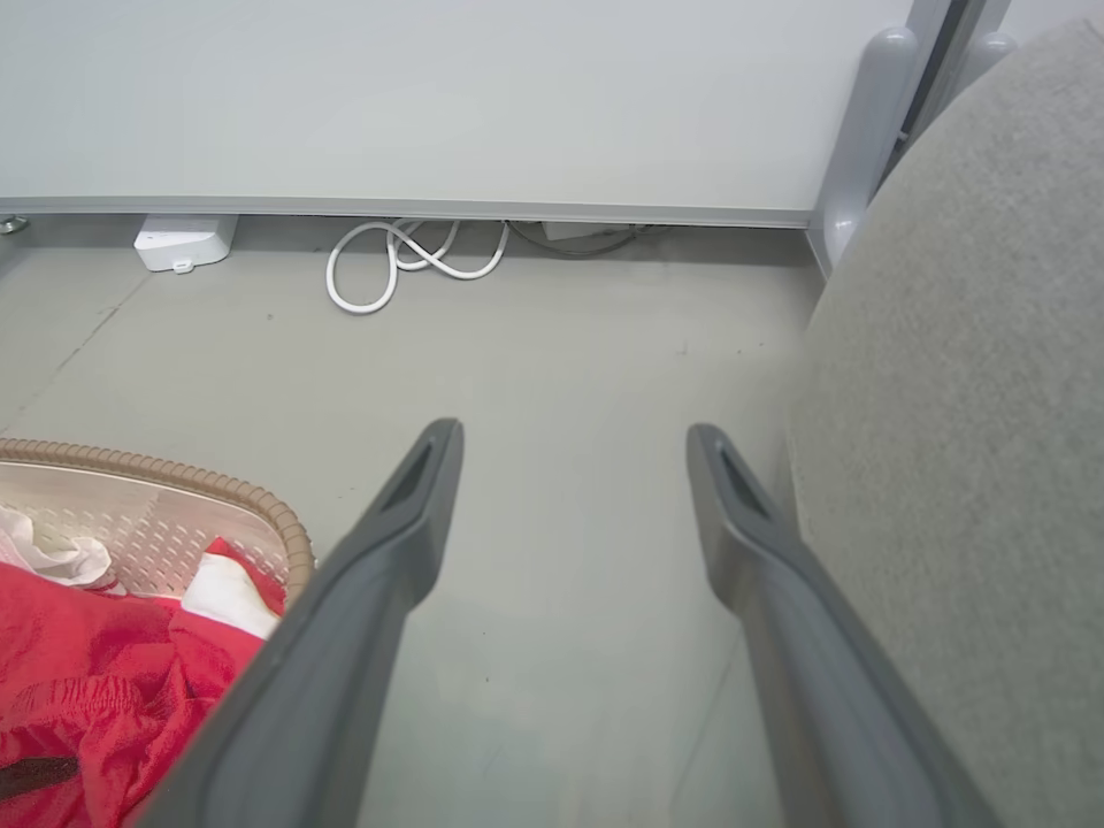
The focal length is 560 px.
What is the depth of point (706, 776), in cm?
32.6
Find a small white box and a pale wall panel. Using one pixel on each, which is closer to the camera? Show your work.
Small white box: pixel (183, 243), depth ≈ 62.9 cm
Pale wall panel: pixel (422, 92), depth ≈ 49.7 cm
Compare the depths: 49.7 < 62.9
Closer to the camera: pale wall panel
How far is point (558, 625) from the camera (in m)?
0.38
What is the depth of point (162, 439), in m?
0.49
